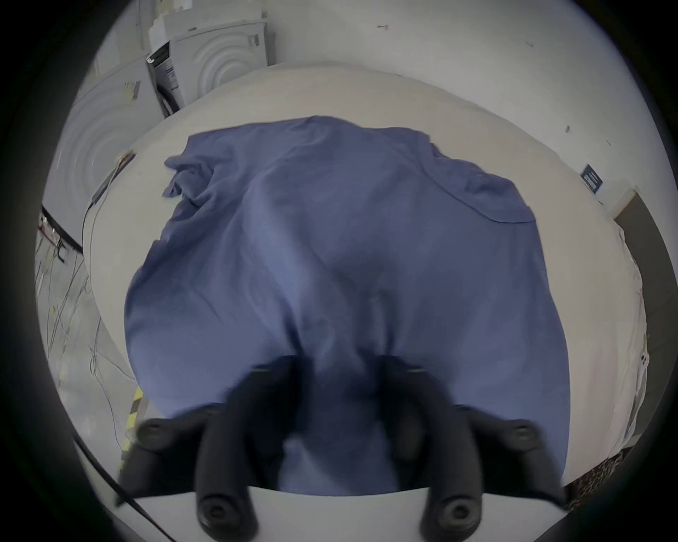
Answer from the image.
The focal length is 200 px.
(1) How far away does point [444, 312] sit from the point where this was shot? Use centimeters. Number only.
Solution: 12.1
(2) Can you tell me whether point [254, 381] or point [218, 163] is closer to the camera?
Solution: point [254, 381]
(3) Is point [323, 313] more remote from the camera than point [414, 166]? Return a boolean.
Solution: False
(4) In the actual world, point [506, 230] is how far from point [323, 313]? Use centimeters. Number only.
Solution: 19.8
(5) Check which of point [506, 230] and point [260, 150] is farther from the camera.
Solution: point [260, 150]
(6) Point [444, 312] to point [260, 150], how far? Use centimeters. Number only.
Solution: 24.6
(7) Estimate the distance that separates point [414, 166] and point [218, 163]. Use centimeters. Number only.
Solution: 22.5
